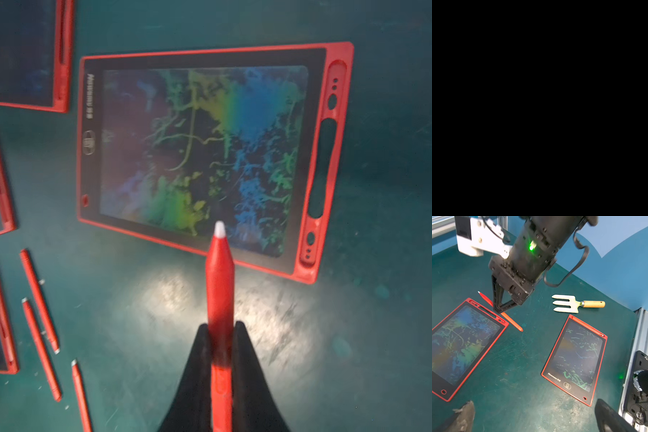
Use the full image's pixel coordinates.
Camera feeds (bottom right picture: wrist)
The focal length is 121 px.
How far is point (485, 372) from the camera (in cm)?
28.3
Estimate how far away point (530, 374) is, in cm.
30.2
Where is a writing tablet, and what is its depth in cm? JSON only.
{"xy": [452, 347], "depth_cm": 29.0}
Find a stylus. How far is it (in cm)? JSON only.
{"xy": [512, 321], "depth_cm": 35.1}
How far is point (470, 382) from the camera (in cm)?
26.9
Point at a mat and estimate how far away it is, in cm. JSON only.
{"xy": [513, 365], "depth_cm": 30.3}
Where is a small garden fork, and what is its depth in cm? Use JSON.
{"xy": [569, 304], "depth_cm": 42.2}
